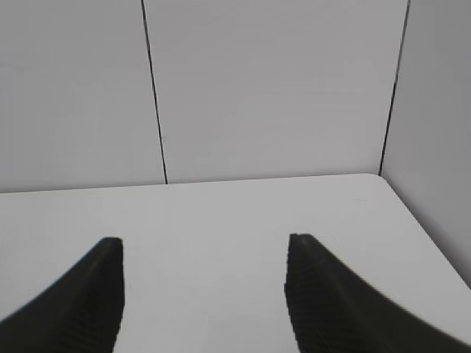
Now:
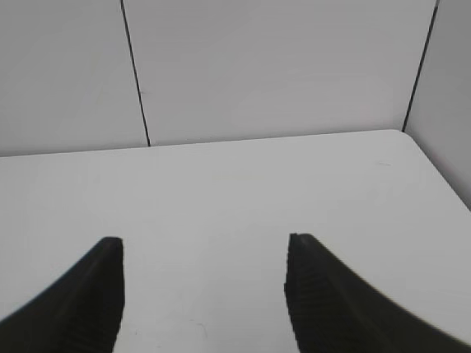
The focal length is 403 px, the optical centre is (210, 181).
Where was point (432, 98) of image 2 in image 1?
[399, 147]
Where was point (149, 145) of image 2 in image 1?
[166, 182]
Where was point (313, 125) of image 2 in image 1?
[303, 168]
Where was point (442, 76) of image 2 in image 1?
[405, 130]
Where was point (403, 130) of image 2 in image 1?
[379, 174]
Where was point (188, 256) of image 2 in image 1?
[197, 267]
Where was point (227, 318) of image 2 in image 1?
[228, 313]
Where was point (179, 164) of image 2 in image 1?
[190, 197]
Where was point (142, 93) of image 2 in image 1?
[162, 137]
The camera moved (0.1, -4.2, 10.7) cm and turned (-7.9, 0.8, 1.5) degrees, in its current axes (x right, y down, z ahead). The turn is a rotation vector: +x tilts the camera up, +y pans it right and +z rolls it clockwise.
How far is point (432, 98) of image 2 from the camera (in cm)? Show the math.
Match in image 1: (399, 147)
Lens distortion: small
Without the rotation = (399, 147) rotated by (7.9, -0.8, -1.5) degrees = (395, 85)
Parallax in x = 395 - 432 = -37 px
Pixels from centre = 395 - 210 = 185 px
Depth = (focal length * move right - pixels from centre * move ahead) / parallax = (403 * 0.1 - 185 * 10.7) / (-37) = (40.3 - 1979.5) / (-37) = -1939.2 / (-37) = 52.4 cm
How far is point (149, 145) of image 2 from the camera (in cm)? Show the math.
Match in image 1: (166, 182)
Lens distortion: small
Without the rotation = (166, 182) rotated by (7.9, -0.8, -1.5) degrees = (159, 127)
Parallax in y = 127 - 145 = -18 px
Pixels from centre = 127 - 181 = -54 px
Depth = (focal length * move down - pixels from centre * move ahead) / parallax = (403 * (-4.2) - (-54) * 10.7) / (-18) = (-1692.6 - (-577.8)) / (-18) = -1114.8 / (-18) = 61.9 cm
